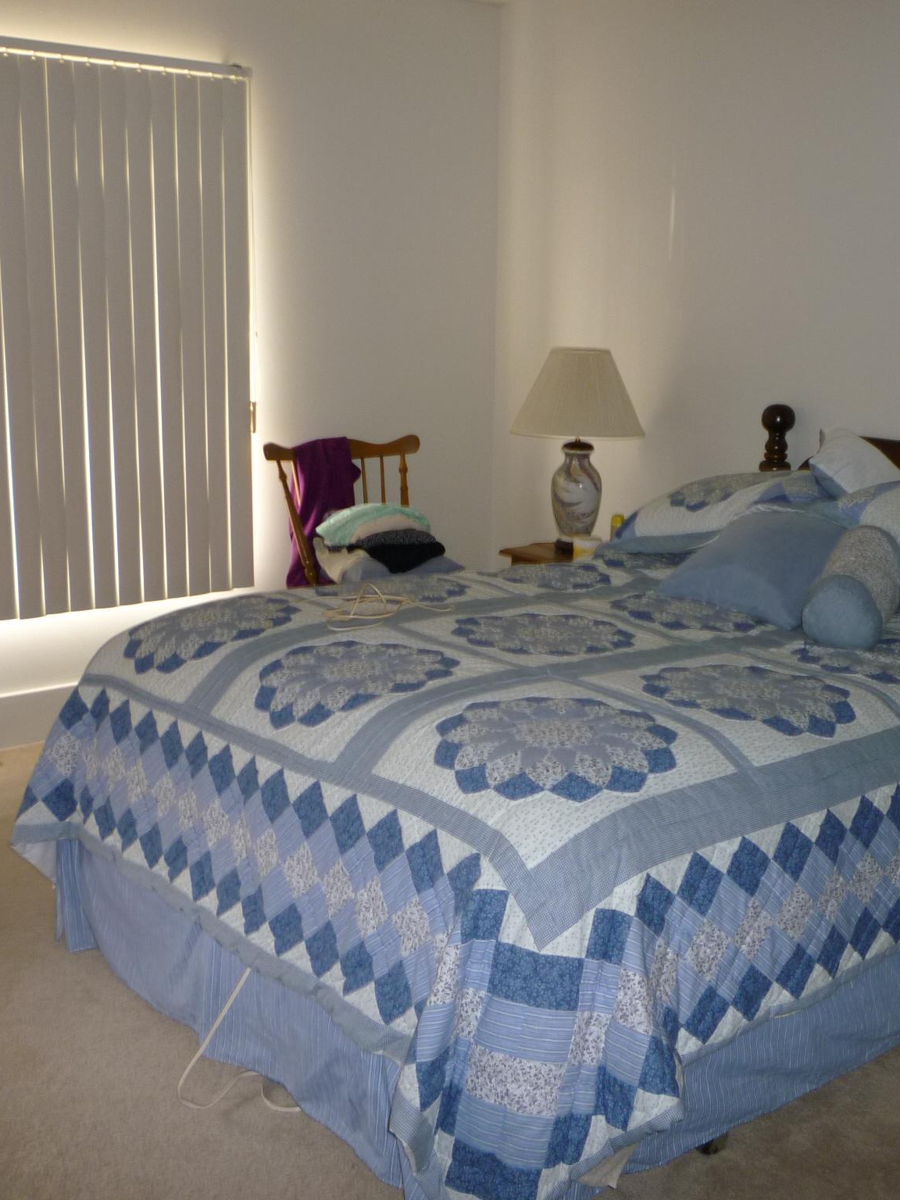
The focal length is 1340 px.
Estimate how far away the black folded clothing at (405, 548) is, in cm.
387.9
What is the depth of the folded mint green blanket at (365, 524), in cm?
412.8
